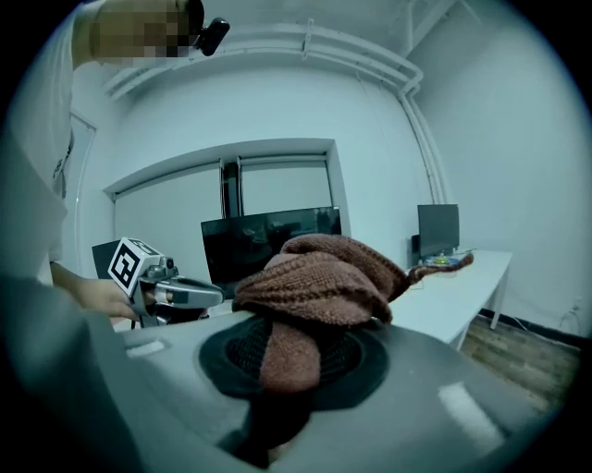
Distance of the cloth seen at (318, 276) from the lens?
Approx. 7.7 centimetres
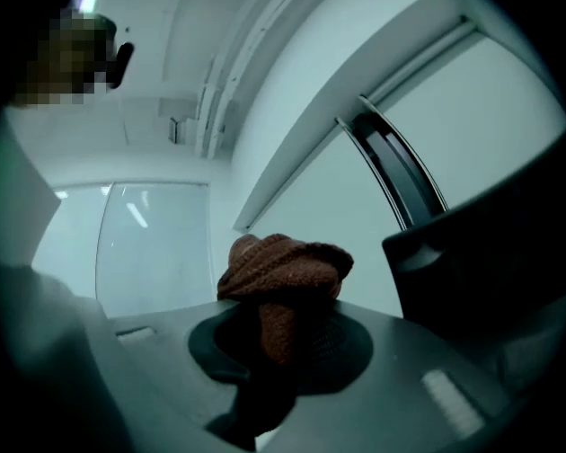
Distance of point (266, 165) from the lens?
Approx. 72.8 centimetres
